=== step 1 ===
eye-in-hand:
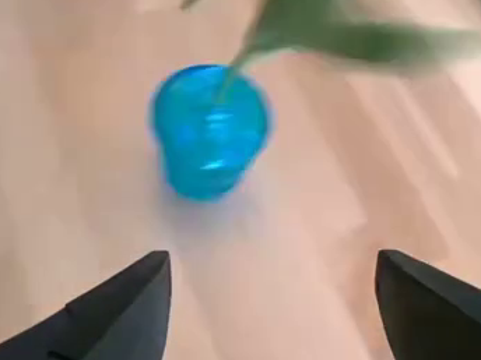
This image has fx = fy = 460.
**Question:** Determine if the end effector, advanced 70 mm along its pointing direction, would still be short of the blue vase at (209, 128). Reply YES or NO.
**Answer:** YES

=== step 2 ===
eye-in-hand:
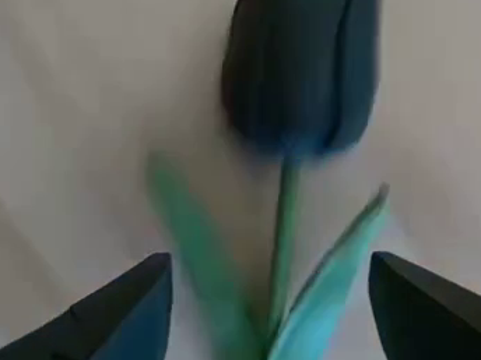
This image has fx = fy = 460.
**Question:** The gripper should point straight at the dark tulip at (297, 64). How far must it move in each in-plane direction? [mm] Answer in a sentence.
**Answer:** The offset is 5 mm right and 47 mm up.

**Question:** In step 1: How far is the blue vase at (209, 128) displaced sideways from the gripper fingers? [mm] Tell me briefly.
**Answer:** 24 mm left, approximately.

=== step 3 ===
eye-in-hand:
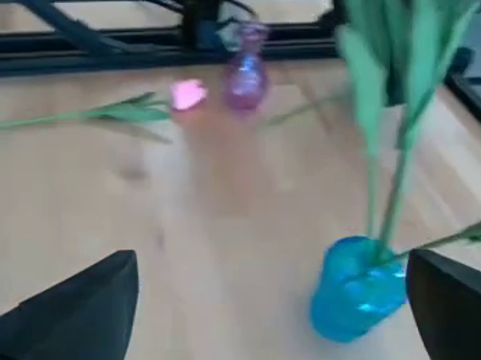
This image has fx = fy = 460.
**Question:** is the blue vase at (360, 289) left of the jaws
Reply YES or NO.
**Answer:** NO

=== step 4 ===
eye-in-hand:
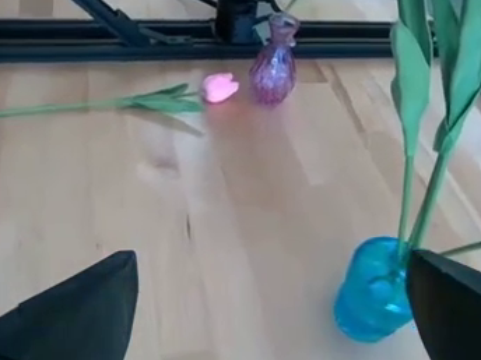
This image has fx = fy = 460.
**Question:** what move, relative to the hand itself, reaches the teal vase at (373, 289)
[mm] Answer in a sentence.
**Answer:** I'd say 98 mm right, 134 mm down and 208 mm forward.

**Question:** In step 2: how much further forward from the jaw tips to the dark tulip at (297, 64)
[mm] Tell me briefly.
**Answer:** Approximately 17 mm.

